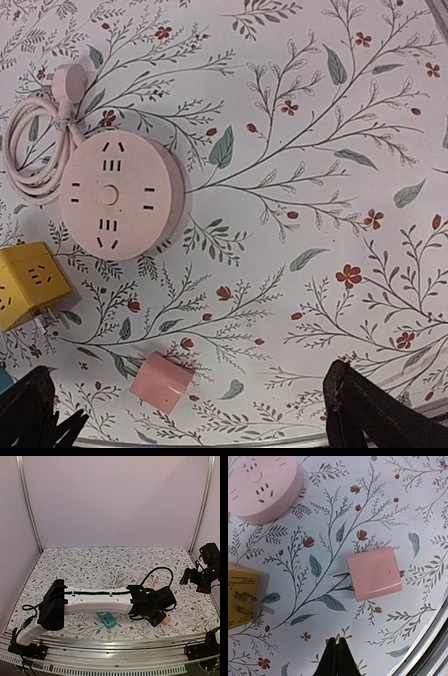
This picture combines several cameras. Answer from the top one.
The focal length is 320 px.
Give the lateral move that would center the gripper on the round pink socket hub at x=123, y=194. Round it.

Left 5 centimeters

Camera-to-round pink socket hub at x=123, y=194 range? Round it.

23 centimeters

